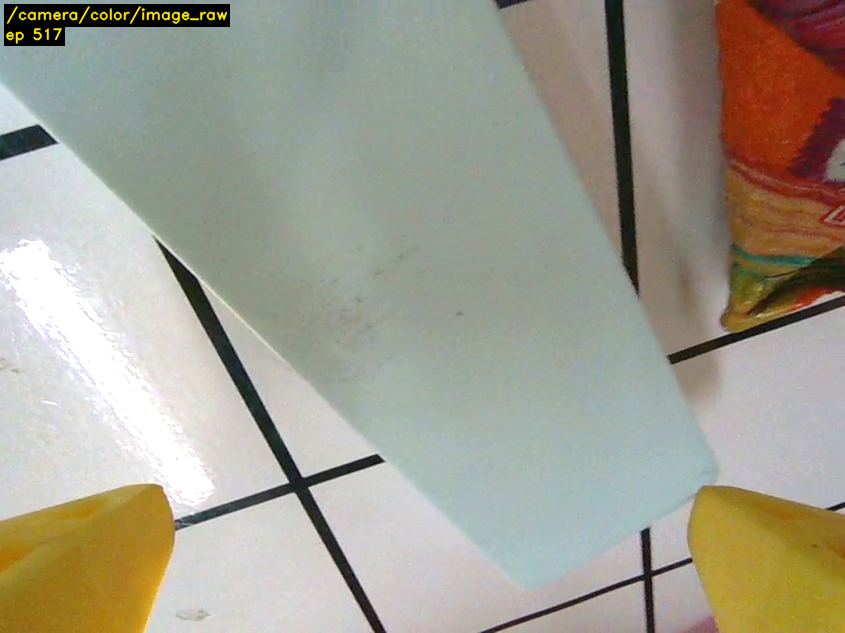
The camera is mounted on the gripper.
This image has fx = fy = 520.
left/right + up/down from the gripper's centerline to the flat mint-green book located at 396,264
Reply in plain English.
0.01 m left and 0.04 m up in the gripper's own frame.

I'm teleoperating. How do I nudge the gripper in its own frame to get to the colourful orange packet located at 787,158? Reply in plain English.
Head 0.07 m right, 0.06 m up and 0.04 m forward.

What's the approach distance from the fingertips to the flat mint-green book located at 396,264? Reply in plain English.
0.02 m along the approach axis.

